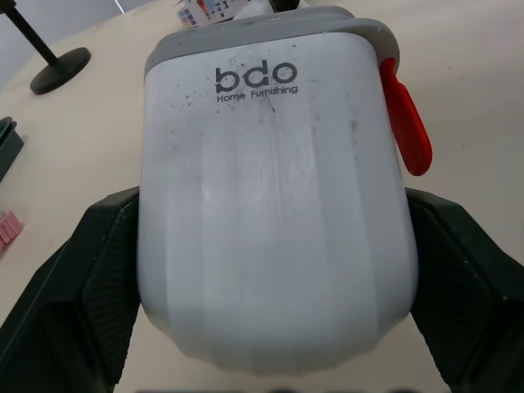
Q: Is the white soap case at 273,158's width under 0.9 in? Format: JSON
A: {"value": false}
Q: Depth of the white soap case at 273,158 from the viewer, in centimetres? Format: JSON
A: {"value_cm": 7.2}
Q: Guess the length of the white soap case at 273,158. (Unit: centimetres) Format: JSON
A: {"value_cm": 8.4}
